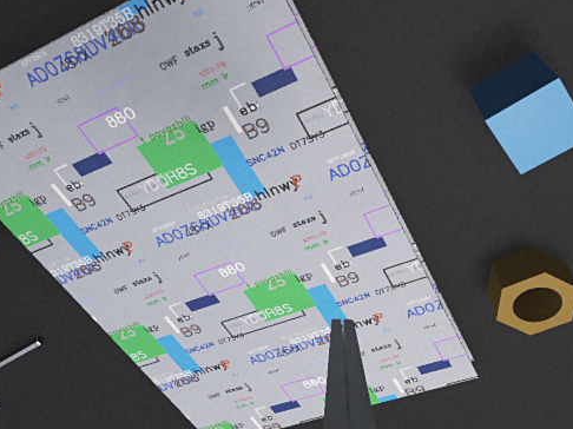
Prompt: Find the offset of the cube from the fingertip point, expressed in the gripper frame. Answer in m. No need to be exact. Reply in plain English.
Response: Move 0.06 m to the right, 0.04 m up and 0.05 m forward.

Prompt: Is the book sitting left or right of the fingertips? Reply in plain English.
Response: Looks like left.

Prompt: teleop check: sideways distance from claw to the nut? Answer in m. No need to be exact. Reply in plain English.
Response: Something like 0.09 m to the right.

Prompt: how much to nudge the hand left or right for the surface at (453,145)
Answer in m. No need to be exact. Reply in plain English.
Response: Something like 0.05 m to the right.

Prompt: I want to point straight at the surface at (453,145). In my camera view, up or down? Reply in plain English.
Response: Looks like up.

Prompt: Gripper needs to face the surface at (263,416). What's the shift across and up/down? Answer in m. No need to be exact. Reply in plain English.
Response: 0.04 m to the left and 0.15 m down.

